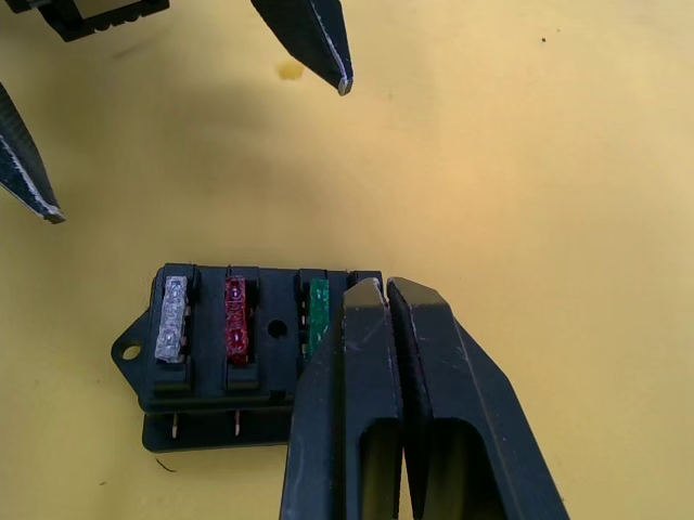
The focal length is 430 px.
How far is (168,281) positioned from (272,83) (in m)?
0.097

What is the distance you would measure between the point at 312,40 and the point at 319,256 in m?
0.066

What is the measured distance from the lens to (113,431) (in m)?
0.114

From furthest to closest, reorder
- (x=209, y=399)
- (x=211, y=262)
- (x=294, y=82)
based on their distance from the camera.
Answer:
(x=294, y=82), (x=211, y=262), (x=209, y=399)

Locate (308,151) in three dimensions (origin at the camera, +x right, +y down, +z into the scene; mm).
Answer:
(-15, -41, 163)

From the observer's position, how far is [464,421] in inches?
2.31

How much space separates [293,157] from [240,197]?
0.026 meters

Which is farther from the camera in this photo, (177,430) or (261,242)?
(261,242)

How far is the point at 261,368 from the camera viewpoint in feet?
0.391

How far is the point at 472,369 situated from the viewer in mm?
67

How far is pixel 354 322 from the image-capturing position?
2.89 inches

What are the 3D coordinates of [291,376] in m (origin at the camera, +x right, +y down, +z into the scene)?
(-0.016, 0.034, 0.120)

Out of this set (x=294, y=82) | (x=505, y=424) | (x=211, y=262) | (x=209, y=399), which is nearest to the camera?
(x=505, y=424)

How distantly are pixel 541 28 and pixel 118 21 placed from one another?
0.200 meters

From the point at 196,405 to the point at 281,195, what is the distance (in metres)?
0.076

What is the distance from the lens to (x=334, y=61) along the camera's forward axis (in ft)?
0.357

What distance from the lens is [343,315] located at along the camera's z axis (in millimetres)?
76

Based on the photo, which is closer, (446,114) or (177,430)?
(177,430)

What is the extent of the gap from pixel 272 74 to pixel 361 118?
1.64 inches

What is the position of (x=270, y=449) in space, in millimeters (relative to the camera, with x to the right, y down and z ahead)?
(-21, 53, 118)

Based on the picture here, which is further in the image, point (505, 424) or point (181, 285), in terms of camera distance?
point (181, 285)

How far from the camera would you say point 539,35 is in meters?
0.217

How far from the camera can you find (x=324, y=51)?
0.109 meters
